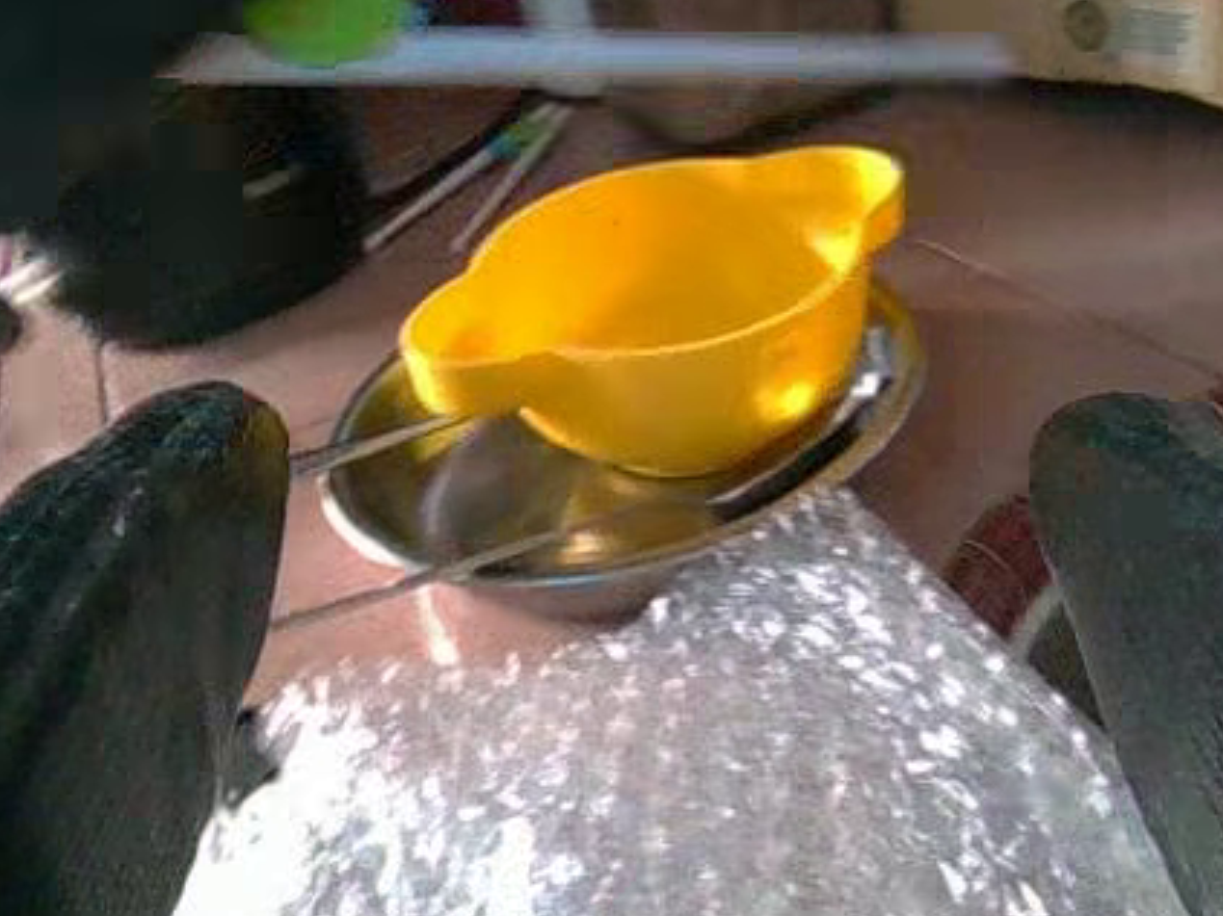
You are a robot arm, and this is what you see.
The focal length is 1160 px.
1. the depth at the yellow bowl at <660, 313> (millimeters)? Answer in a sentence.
The yellow bowl at <660, 313> sits 351 mm from the camera.
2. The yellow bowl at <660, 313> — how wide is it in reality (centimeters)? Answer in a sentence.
In reality, the yellow bowl at <660, 313> is 11.5 cm wide.
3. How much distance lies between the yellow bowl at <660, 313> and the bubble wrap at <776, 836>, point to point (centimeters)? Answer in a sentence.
The direct distance between the yellow bowl at <660, 313> and the bubble wrap at <776, 836> works out to 19.4 cm.
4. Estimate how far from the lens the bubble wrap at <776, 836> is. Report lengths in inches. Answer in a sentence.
From the lens, the bubble wrap at <776, 836> is about 7.1 in away.
